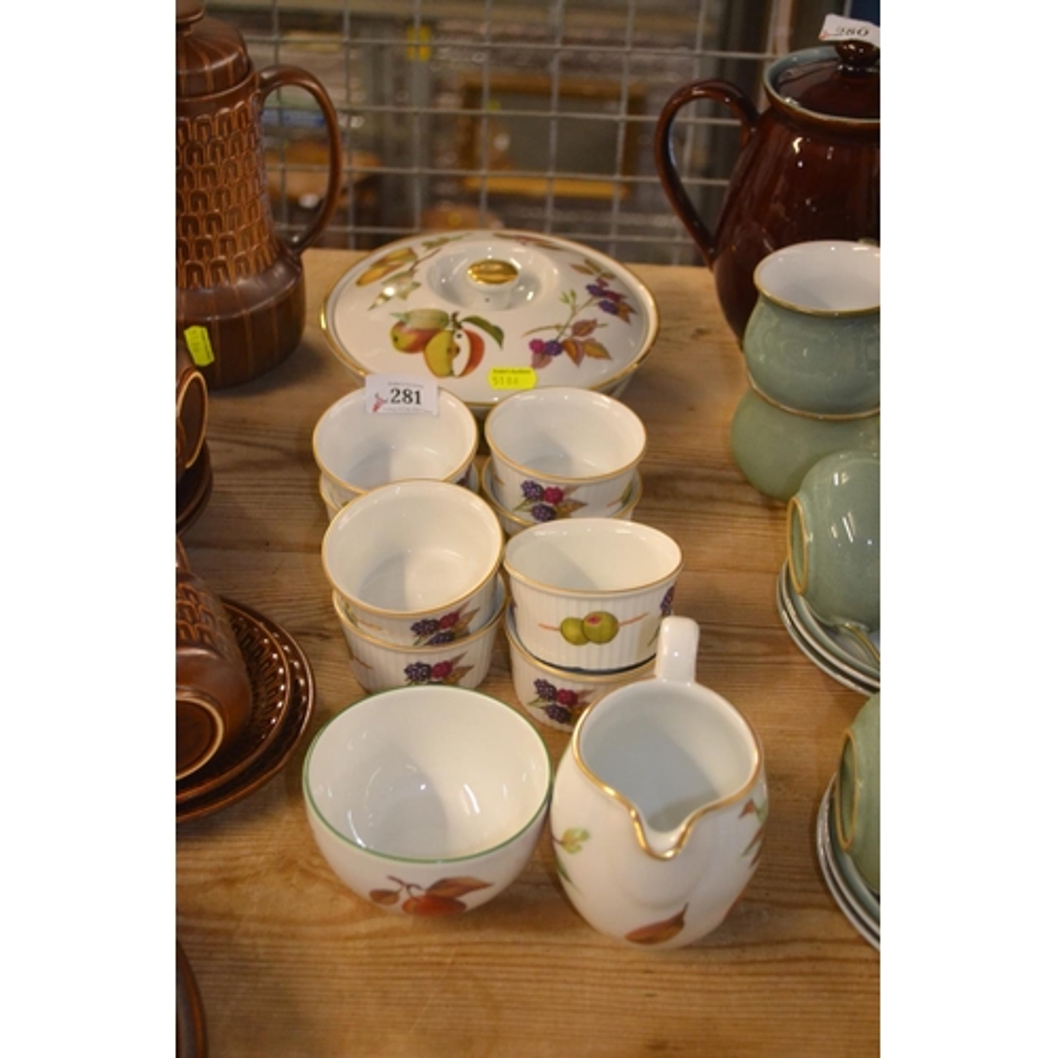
The brown ceramic plate at x=280, y=737 or the white ceramic lid with fruit design at x=491, y=316, farther from camera? Tell me briefly.
The white ceramic lid with fruit design is the farther one.
Find the distance between the jug handle at x=669, y=157 and the camera. (Unit: metres) Tell me briefly.
Roughly 1.229 metres.
Between point x=663, y=779 and the teapot lid at x=830, y=81, which is further from where the shot was taken? Tell me briefly.
I'd go with the teapot lid at x=830, y=81.
What depth does the camera see point x=276, y=422 at? (Unit: metres) Tell me briefly.
1.212 metres from the camera.
For my depth test, please say which of point x=544, y=369 and point x=269, y=843 is the farther object. Tell me briefly.
My answer is point x=544, y=369.
The teapot lid at x=830, y=81 from the jug handle at x=669, y=157, distance? (Unit: metres) Tell me briefly.
Best guess: 0.115 metres.
